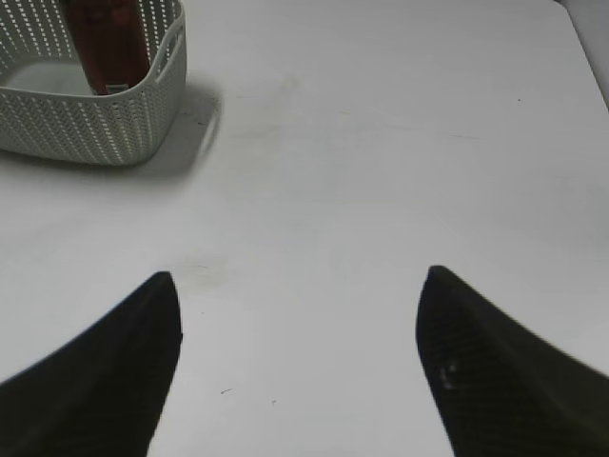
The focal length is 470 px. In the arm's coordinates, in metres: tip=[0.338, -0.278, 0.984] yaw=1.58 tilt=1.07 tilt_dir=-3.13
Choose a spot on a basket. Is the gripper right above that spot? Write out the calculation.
Basket: pixel (105, 129)
Spot straight below the gripper: (300, 453)
Error right in the picture: about -0.144 m
Error up in the picture: about 0.212 m
Picture right, in the arm's axes = (cos(yaw), sin(yaw)) = (cos(1.58), sin(1.58)) = (-0.009, 1.000)
Picture up, in the arm's axes = (-sin(yaw), cos(yaw)) = (-1.000, -0.009)
Move = error right * picture right + error up * picture up = -0.144 * (-0.009, 1.000) + 0.212 * (-1.000, -0.009) = (-0.211, -0.146) m
Goal = tip + move = (0.338, -0.278) + (-0.211, -0.146) = (0.127, -0.424) m
Distance to move = sqrt((-0.211)^2 + (-0.146)^2) = 0.257 m
Lined up (within 0.02 m)? 0.257 >= 0.02, so no
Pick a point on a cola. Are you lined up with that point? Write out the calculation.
Cola: pixel (110, 43)
Spot straight below the gripper: (300, 453)
Error right in the picture: about -0.140 m
Error up in the picture: about 0.265 m
Picture right, in the arm's axes = (cos(yaw), sin(yaw)) = (cos(1.58), sin(1.58)) = (-0.009, 1.000)
Picture up, in the arm's axes = (-sin(yaw), cos(yaw)) = (-1.000, -0.009)
Move = error right * picture right + error up * picture up = -0.140 * (-0.009, 1.000) + 0.265 * (-1.000, -0.009) = (-0.264, -0.142) m
Goal = tip + move = (0.338, -0.278) + (-0.264, -0.142) = (0.074, -0.420) m
Distance to move = sqrt((-0.264)^2 + (-0.142)^2) = 0.300 m
Lined up (within 0.02 m)? 0.300 >= 0.02, so no
